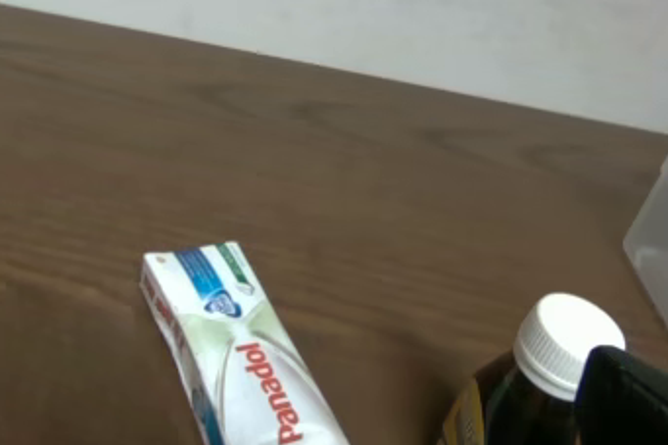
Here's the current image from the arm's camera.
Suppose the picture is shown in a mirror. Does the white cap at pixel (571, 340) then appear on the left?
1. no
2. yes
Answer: 2
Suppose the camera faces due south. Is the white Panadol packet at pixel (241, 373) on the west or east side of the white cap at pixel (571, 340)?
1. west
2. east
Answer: 2
